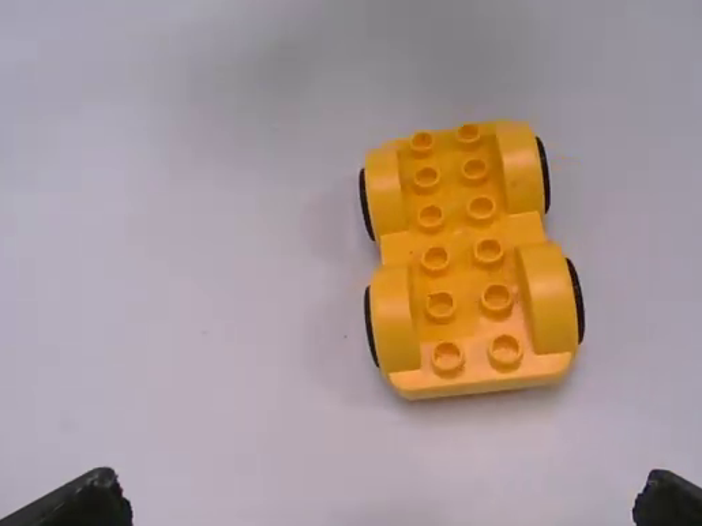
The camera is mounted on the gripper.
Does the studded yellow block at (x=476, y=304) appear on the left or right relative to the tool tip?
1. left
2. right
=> 2
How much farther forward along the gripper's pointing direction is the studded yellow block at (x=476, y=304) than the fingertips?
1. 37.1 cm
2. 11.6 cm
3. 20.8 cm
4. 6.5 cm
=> 4
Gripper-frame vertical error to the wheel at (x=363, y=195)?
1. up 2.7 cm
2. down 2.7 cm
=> 1
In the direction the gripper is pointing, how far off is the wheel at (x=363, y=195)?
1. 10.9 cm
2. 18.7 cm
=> 1
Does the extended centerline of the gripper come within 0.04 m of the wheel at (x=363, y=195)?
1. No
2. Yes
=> 2
